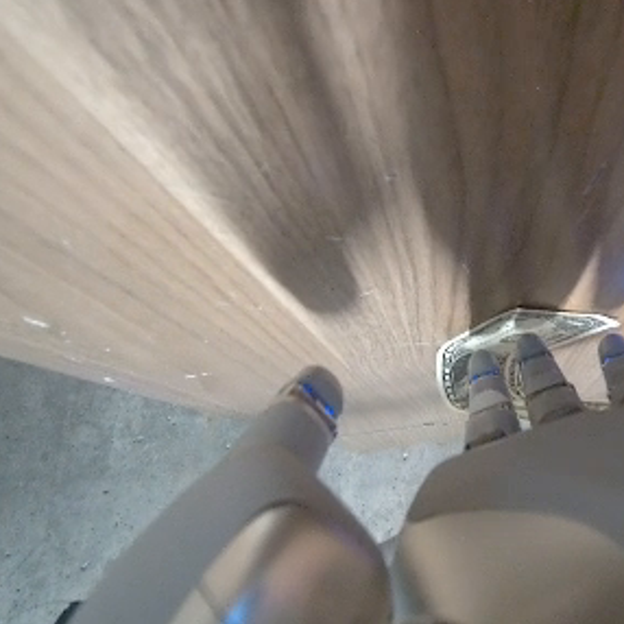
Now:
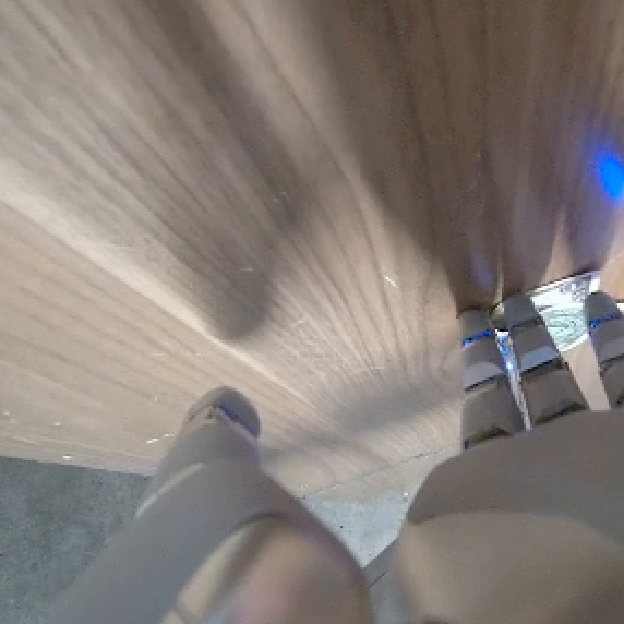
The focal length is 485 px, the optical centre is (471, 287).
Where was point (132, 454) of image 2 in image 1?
[168, 386]
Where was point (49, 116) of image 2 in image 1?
[187, 60]
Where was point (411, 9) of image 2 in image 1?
[601, 3]
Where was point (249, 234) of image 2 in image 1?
[348, 206]
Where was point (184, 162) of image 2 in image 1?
[308, 127]
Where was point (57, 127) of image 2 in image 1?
[193, 73]
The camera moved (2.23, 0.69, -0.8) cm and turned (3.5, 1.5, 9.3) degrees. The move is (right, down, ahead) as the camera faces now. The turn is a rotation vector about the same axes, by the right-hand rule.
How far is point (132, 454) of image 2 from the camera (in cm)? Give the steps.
Match in image 1: (168, 386)
Lens distortion: small, but non-square pixels can throw off triangulation
Estimated depth ≈ 24.3 cm
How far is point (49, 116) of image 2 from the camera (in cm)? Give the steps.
Match in image 1: (187, 60)
Lens distortion: small, but non-square pixels can throw off triangulation
Estimated depth ≈ 8.3 cm
